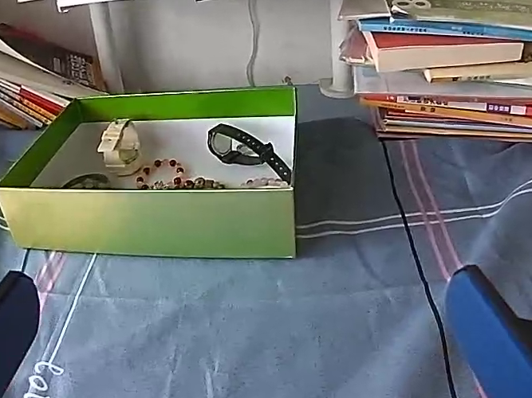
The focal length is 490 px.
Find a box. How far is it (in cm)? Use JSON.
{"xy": [158, 222], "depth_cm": 40.6}
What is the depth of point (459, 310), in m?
0.100
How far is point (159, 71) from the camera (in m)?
0.800
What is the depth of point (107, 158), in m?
0.529
